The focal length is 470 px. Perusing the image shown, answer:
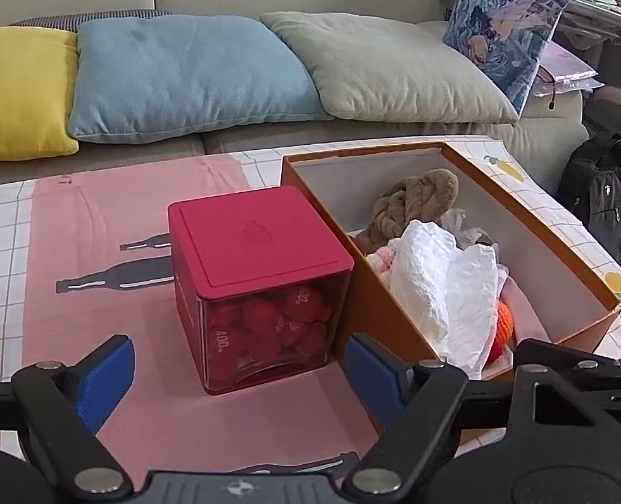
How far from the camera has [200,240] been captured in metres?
0.340

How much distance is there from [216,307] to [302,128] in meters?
0.530

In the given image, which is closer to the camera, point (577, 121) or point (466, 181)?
point (466, 181)

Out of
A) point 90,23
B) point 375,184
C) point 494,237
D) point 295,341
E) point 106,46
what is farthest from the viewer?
point 90,23

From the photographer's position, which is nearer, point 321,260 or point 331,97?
point 321,260

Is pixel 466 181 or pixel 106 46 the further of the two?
pixel 106 46

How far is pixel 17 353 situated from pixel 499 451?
42.2cm

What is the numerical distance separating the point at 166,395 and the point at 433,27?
141.6 centimetres

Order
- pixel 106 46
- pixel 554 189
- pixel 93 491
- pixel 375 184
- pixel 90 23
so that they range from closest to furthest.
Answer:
pixel 93 491 < pixel 375 184 < pixel 106 46 < pixel 90 23 < pixel 554 189

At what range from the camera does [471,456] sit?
0.217 feet

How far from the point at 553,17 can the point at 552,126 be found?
0.888 ft

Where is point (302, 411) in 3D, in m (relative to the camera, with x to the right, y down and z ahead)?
(-0.004, 0.129, 0.370)

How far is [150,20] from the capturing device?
81.5 cm

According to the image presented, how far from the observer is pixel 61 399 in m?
0.078

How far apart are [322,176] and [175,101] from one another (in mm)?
309

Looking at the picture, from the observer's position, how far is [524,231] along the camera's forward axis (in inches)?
17.60

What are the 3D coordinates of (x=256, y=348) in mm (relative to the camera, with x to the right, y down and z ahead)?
(-41, 74, 358)

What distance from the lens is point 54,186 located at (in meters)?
0.573

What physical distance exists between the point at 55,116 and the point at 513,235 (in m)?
0.629

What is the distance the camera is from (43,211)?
524 millimetres

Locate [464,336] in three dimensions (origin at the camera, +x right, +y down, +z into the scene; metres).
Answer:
(0.120, 0.065, 0.349)

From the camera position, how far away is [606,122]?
1.389 meters

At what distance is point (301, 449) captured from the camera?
1.124 feet
